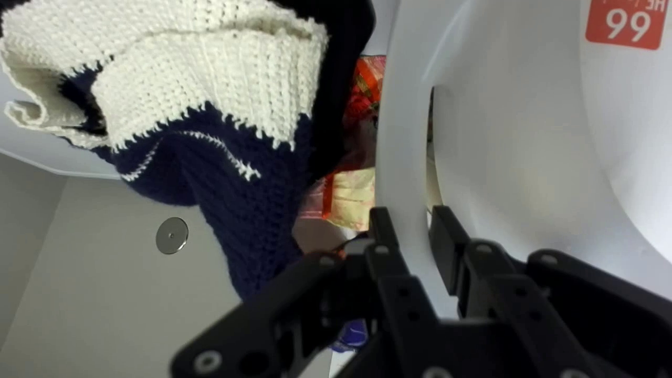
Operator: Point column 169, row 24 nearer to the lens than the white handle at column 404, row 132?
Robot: No
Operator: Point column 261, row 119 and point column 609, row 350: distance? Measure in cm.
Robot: 20.5
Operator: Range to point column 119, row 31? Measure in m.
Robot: 0.282
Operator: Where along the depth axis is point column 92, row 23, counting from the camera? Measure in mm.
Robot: 279
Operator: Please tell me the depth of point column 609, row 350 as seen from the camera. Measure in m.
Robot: 0.104
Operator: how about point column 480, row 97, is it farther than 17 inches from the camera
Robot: No
